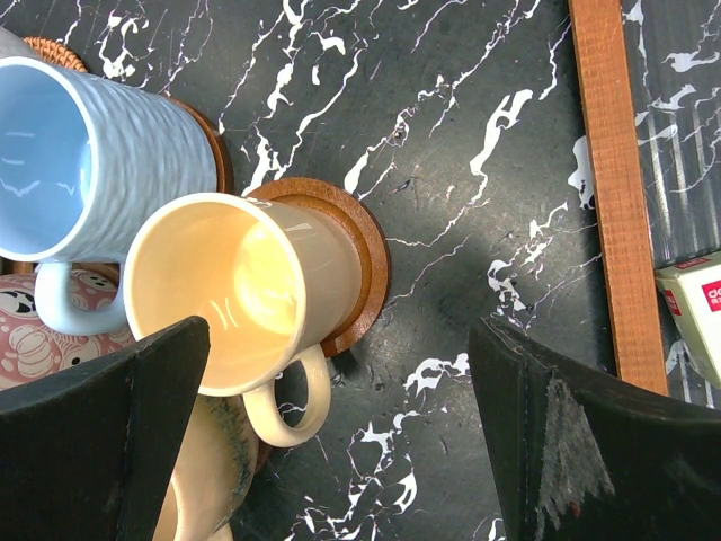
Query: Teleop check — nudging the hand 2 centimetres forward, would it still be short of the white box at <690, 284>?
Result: yep
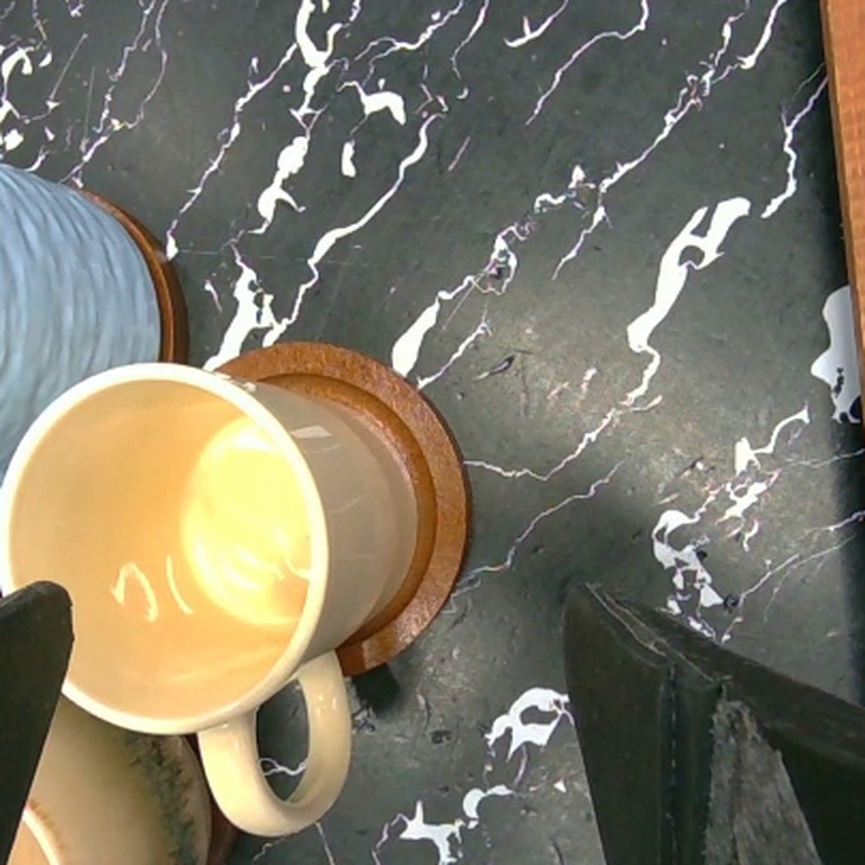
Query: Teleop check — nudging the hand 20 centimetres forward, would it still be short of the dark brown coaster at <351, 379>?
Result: nope
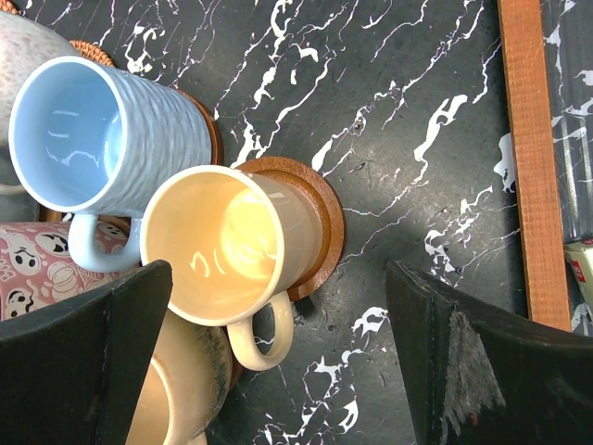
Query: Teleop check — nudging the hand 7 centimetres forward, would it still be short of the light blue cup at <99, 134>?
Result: yep
